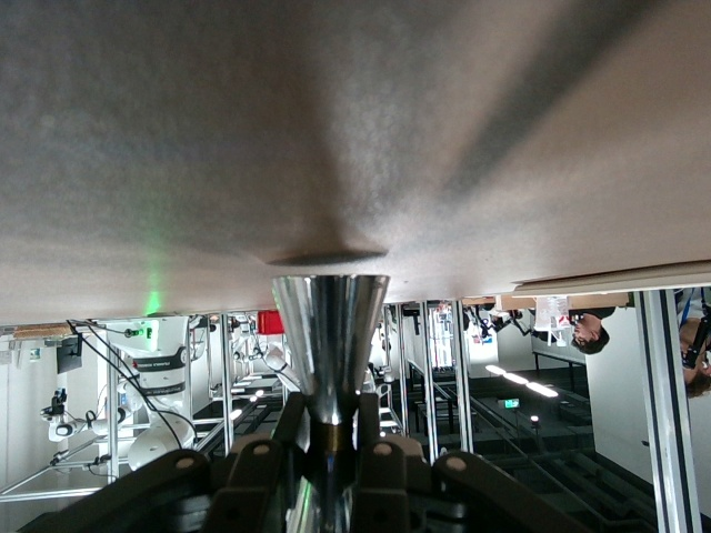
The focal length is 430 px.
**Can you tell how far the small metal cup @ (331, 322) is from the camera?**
131 mm

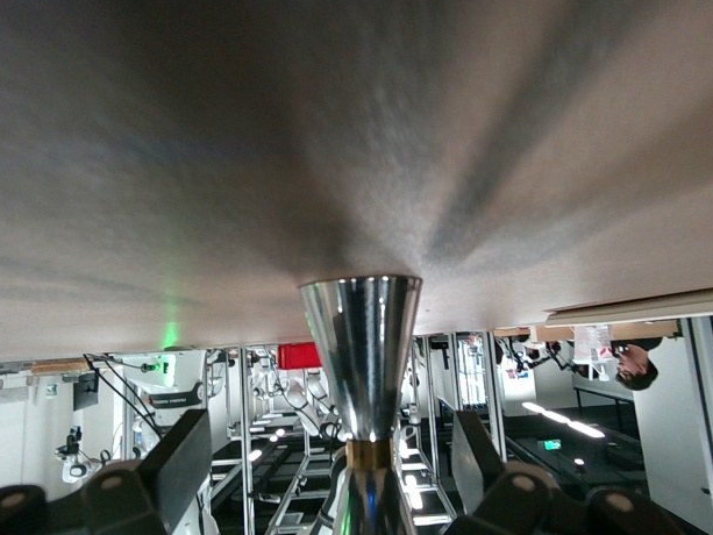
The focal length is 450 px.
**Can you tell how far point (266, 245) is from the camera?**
86 mm

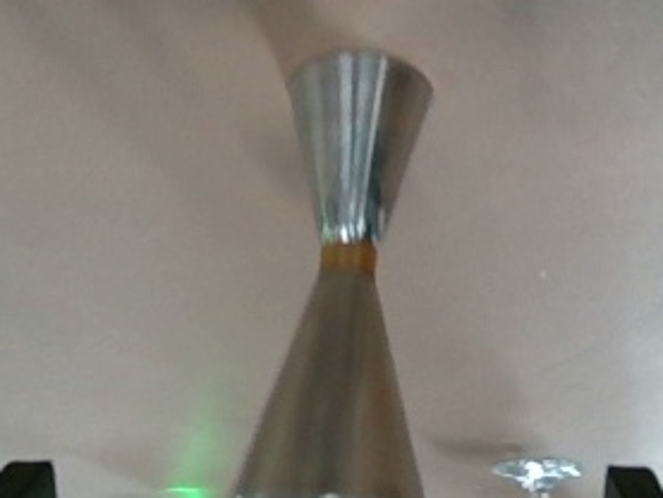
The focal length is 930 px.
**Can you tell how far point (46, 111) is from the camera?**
280 mm

